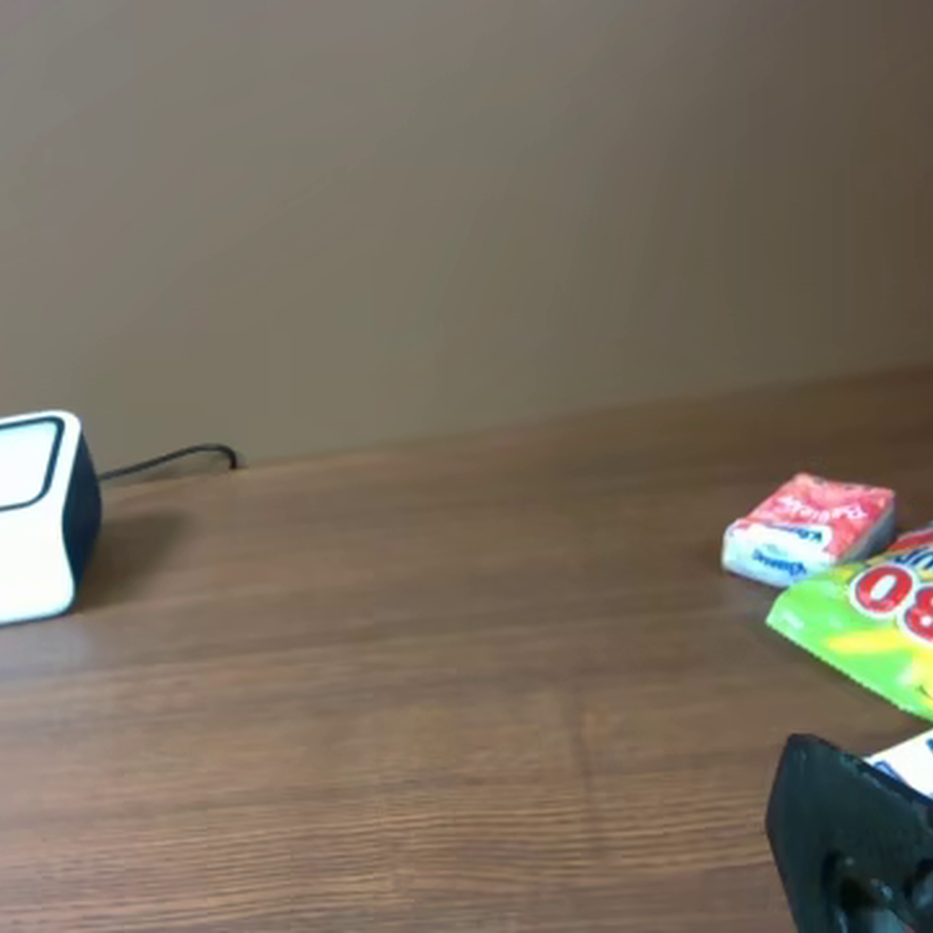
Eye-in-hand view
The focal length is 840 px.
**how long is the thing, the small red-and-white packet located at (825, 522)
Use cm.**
8.7cm

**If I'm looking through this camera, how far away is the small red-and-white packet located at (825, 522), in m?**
0.410m

